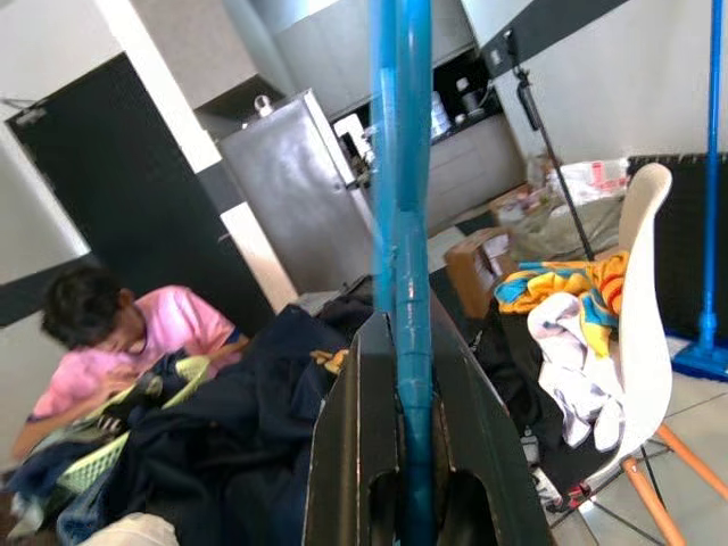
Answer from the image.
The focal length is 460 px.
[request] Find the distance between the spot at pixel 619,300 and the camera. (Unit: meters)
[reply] about 0.701 m
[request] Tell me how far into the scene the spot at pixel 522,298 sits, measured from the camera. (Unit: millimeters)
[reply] about 830 mm
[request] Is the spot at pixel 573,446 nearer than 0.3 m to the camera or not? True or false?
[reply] false
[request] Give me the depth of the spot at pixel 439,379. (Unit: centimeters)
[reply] about 7.5 cm
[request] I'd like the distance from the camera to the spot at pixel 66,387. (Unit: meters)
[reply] about 1.184 m
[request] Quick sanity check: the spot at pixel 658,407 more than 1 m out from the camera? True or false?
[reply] false
